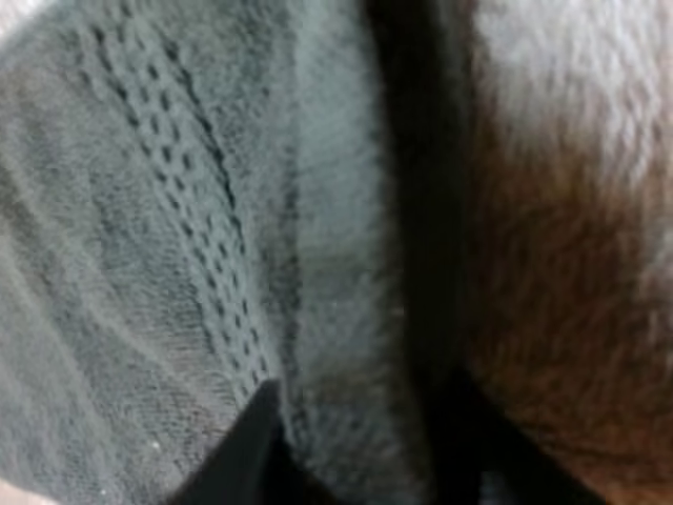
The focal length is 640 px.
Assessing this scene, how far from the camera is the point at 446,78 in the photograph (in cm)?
11.1

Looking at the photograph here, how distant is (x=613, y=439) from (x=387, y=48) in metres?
0.083

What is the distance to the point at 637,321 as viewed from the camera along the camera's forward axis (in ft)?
0.362

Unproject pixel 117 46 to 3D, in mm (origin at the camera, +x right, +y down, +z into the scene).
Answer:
(-52, -49, 147)

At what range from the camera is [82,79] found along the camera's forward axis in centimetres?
16.0

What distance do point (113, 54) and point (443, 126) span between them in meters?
0.083

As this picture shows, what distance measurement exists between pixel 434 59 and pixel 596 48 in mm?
26

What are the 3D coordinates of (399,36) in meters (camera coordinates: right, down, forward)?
(0.009, -0.038, 0.109)

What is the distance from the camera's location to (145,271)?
6.20 inches

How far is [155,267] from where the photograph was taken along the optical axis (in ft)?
0.508

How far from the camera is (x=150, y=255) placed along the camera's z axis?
154 mm

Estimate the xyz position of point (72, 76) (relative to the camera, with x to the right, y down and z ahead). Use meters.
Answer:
(-0.068, -0.047, 0.162)

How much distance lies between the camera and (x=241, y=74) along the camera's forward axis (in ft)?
0.425

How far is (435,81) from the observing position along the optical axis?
0.363 feet

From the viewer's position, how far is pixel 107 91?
15.2cm
